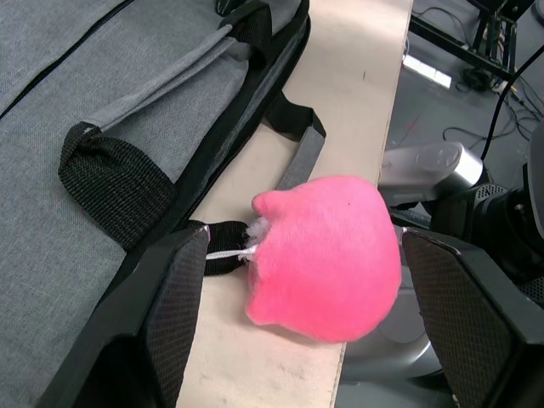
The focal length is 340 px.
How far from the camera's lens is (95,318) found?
6.1cm

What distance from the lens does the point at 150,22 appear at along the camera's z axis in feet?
0.69

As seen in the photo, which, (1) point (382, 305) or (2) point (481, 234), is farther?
(2) point (481, 234)

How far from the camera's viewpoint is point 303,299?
148 mm

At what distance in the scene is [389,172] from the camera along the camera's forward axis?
0.52 m

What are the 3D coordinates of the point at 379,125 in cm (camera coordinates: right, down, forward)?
(8.3, -6.2, 25.8)

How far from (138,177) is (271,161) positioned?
0.291 ft

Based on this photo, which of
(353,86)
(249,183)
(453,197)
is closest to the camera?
(249,183)

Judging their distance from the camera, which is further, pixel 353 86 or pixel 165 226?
pixel 353 86

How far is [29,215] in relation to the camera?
14.5 centimetres

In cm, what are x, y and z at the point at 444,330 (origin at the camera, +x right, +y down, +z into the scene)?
(4.1, 3.0, 7.9)

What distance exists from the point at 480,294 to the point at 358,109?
217 mm

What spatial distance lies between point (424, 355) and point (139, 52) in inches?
13.46

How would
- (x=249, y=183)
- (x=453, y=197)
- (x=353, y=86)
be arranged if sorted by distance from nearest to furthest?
(x=249, y=183)
(x=353, y=86)
(x=453, y=197)

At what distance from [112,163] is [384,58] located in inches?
10.11

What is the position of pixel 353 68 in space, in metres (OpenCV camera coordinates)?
(0.070, -0.117, 0.285)

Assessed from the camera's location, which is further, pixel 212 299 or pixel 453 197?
pixel 453 197

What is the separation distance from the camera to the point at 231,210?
0.19 metres

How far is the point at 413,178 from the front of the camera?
1.545 ft

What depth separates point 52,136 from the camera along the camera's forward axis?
0.16m

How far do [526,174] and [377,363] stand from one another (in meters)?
0.22

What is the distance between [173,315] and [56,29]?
0.647 ft

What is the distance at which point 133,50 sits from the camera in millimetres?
197
